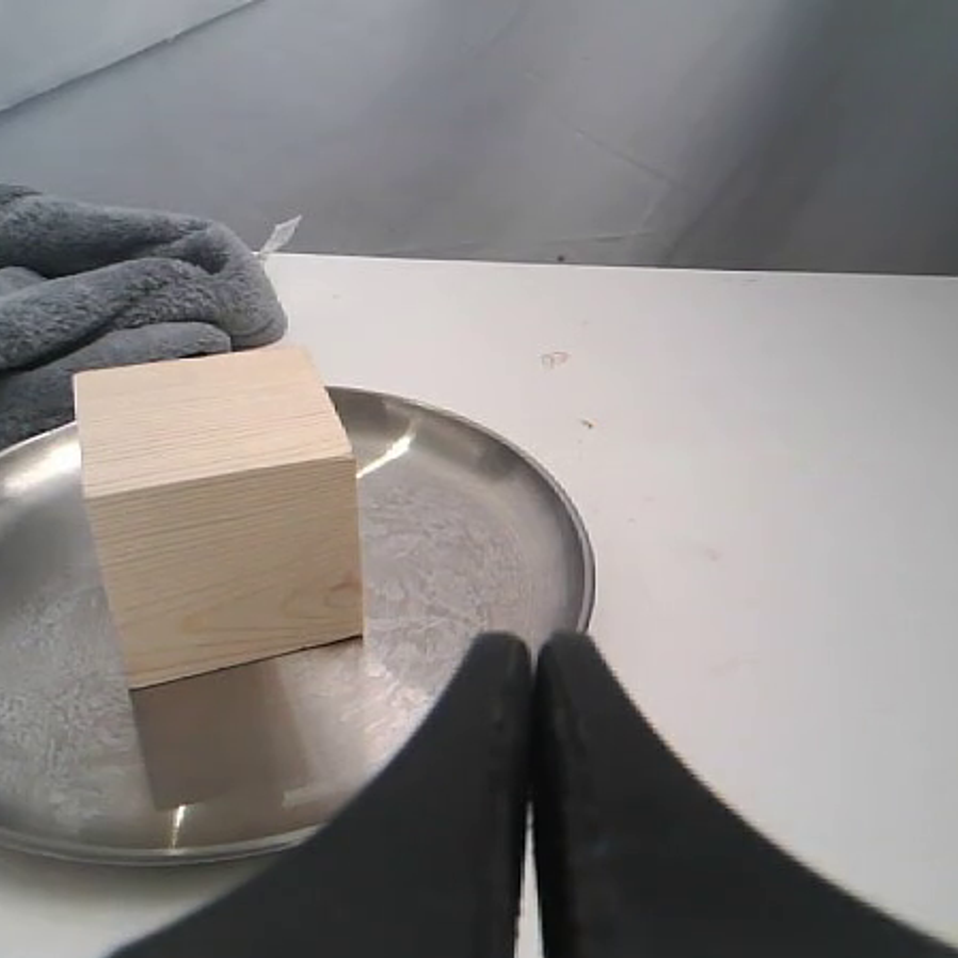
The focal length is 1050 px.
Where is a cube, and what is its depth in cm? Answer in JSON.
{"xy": [214, 457], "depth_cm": 33.5}
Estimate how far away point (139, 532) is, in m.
0.328
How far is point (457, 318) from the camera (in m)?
0.618
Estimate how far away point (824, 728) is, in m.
0.363
